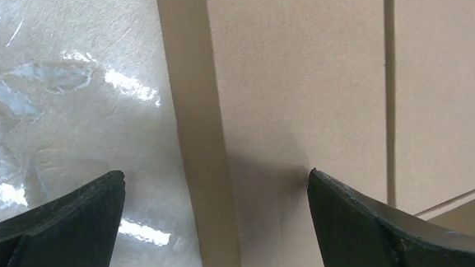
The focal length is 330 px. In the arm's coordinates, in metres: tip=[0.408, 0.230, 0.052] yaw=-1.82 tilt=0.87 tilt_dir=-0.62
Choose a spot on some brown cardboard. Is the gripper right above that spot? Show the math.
Brown cardboard: pixel (272, 19)
Spot straight below the gripper: (215, 176)
Error right in the image ≈ 0.016 m
Error up in the image ≈ 0.067 m
Image right, in the arm's axes = (cos(yaw), sin(yaw)) = (cos(-1.82), sin(-1.82)) = (-0.247, -0.969)
Image up, in the arm's axes = (-sin(yaw), cos(yaw)) = (0.969, -0.247)
Move = error right × image right + error up × image up = 0.016 × (-0.247, -0.969) + 0.067 × (0.969, -0.247) = (0.061, -0.032) m
New position = tip + move = (0.408, 0.230) + (0.061, -0.032) = (0.469, 0.198) m
Length of the move = √(0.061² + (-0.032)²) = 0.069 m
Lined up (within 0.02 m)? 0.069 ≥ 0.02, so no
